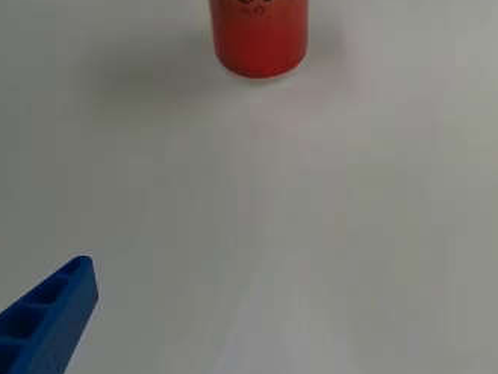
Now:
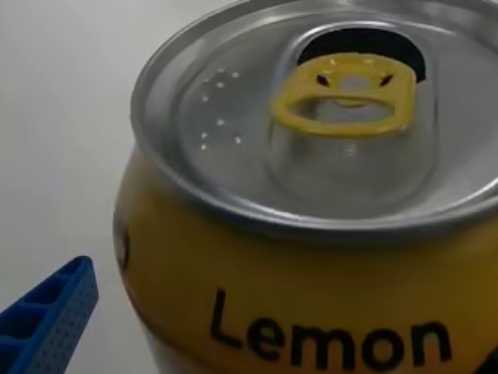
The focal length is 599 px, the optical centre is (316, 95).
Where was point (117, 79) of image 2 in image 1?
out of view
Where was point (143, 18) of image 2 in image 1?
out of view
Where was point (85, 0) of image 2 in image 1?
out of view
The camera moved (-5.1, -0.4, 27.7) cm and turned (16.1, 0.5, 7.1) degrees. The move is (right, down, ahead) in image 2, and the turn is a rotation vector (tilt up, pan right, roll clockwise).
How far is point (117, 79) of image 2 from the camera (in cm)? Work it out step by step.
Match in image 1: out of view, so can't triangulate
Depth by eye ≈ 31.8 cm
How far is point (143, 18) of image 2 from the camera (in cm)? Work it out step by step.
Match in image 1: out of view, so can't triangulate
Depth by eye ≈ 37.9 cm
